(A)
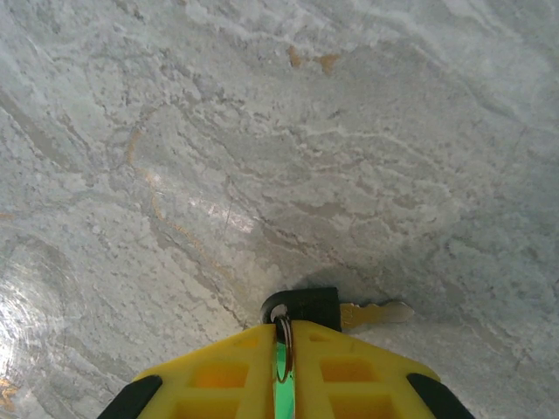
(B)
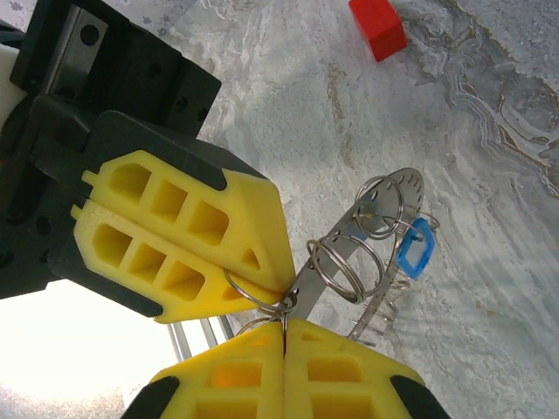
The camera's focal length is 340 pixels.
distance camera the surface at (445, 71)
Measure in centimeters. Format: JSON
{"result_cm": 28.0}
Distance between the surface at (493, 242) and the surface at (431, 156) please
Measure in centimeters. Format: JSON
{"result_cm": 7.7}
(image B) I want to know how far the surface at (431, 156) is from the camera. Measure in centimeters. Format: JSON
{"result_cm": 26.1}
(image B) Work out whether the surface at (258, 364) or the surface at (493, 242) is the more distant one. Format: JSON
{"result": "surface at (493, 242)"}
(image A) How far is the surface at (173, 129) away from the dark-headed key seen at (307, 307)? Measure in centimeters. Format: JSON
{"result_cm": 6.0}
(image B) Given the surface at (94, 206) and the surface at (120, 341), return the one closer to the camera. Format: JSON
{"result": "surface at (94, 206)"}
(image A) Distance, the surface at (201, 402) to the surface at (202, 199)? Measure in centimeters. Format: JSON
{"result_cm": 5.0}
